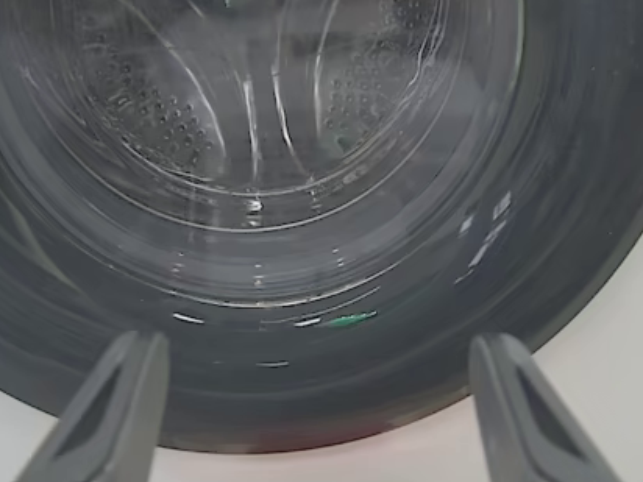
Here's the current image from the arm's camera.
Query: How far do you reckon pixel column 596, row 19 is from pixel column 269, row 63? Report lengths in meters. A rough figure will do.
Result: About 0.17 m apart.
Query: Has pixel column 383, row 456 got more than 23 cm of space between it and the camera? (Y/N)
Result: Y
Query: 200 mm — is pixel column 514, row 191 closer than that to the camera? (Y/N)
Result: N
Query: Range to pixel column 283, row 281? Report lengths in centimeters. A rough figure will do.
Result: Somewhere near 46 cm.
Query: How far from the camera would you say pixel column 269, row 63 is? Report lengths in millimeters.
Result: About 436 mm from the camera.
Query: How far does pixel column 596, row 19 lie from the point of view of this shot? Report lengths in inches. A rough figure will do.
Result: Somewhere near 15 in.
